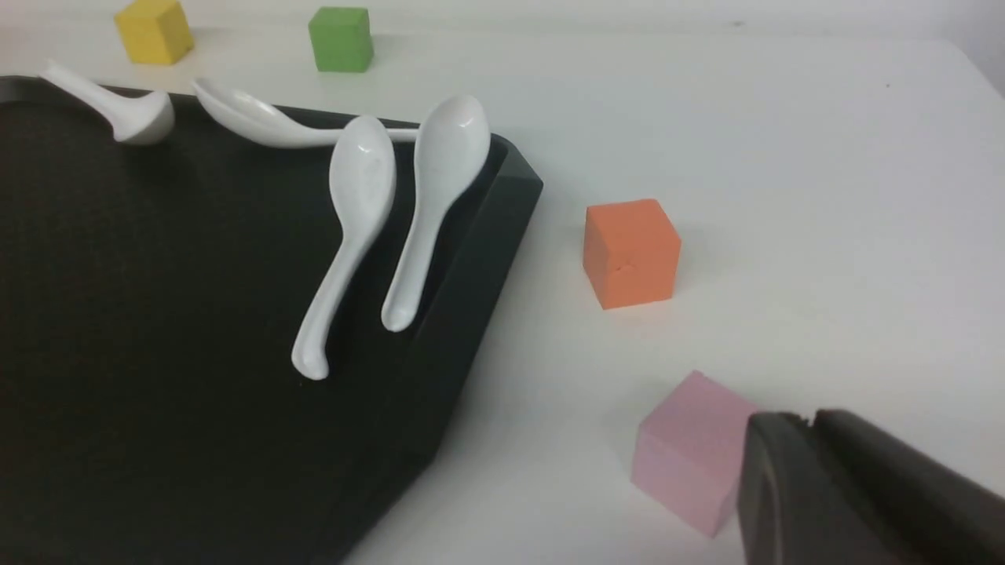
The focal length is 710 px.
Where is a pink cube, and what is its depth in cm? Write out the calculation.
Location: (683, 454)
Edge pixels: (664, 504), (732, 391)
Span in the image = sqrt((732 - 664)^2 + (504 - 391)^2) = 132 px
Actual span ≈ 4.6 cm
Distance from the camera = focal length * actual span / span in the image = 710 * 4.6 / 132 = 24.7 cm
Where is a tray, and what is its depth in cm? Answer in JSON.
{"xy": [156, 315], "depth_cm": 33.3}
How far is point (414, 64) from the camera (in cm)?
53.1
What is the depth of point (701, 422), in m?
0.239
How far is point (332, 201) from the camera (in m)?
0.397
